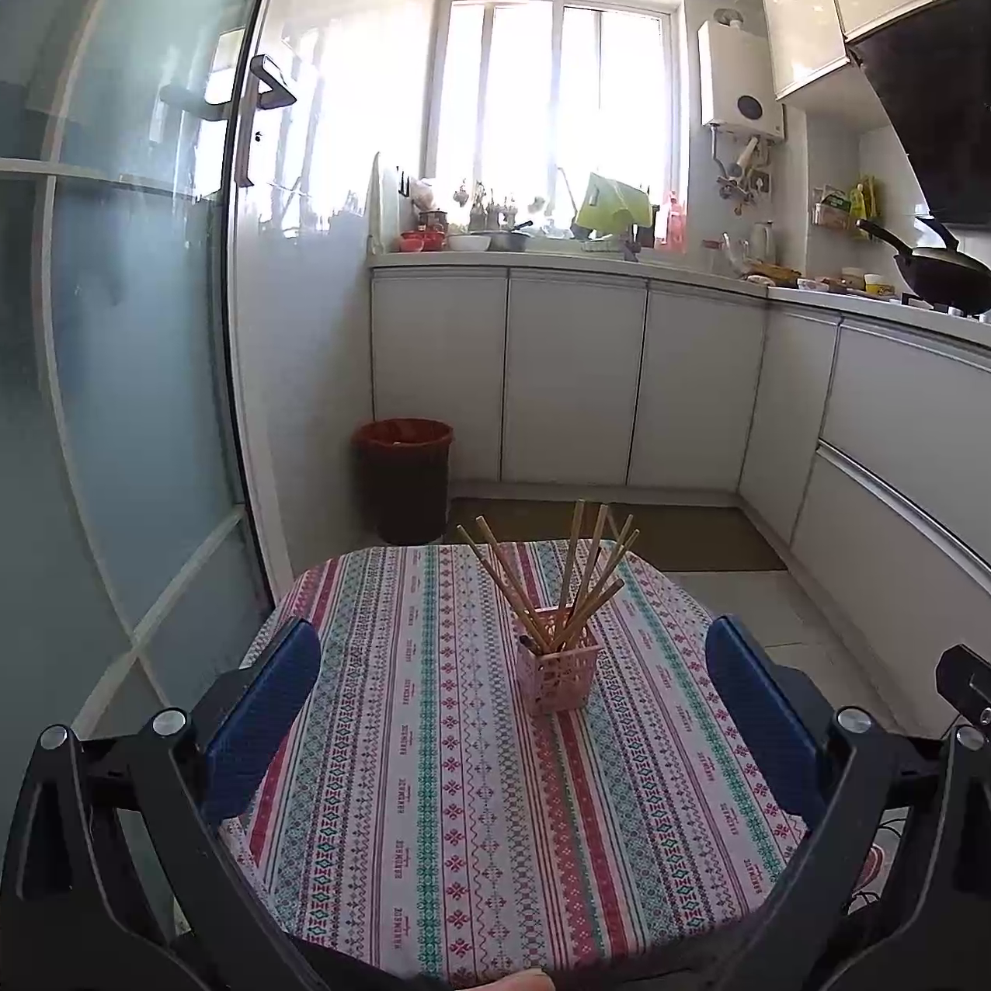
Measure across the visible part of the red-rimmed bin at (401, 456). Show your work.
Real size ~ 23.8 cm
Edge pixels: (360, 481), (447, 481)
Size in the image = 447 - 360 = 87 px
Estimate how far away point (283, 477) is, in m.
0.814
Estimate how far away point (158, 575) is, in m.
0.349
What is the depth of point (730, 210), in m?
1.570
